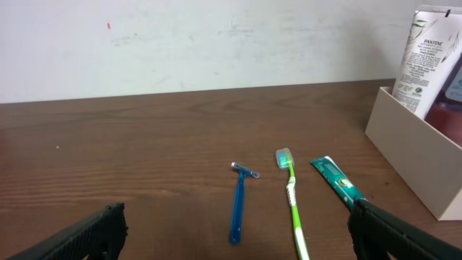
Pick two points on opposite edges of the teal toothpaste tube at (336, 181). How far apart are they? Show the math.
True span ≈ 2.4 cm
Edge pixels: (331, 186), (344, 174)
Span in pixels = √((344 − 331)² + (186 − 174)²) = 18 px
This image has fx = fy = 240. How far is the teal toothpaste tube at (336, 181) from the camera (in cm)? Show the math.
Depth = focal length × true span / span in pixels = 240 × 2.4 / 18 = 32.0 cm
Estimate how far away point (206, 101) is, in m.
0.56
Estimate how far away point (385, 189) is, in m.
0.32
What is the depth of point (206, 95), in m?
0.59
